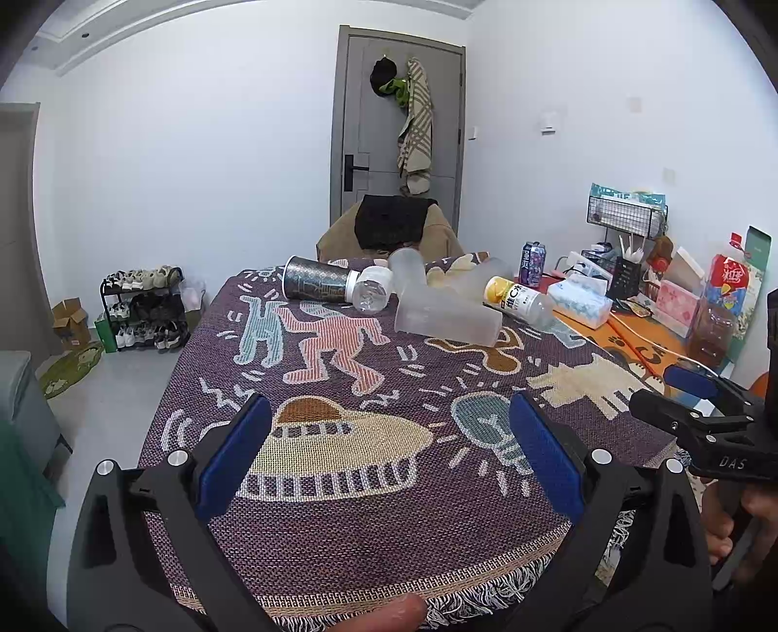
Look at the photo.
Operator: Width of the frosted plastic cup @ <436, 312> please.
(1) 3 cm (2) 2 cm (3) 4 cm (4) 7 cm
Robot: (4)
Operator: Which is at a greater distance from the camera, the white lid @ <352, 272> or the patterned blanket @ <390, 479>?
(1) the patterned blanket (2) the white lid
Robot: (2)
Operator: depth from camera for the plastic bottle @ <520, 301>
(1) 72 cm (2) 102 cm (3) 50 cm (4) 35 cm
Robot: (3)
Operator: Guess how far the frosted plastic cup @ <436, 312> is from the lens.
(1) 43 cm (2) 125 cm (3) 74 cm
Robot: (1)
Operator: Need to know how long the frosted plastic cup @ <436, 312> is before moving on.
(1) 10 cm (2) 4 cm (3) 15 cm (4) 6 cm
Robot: (3)
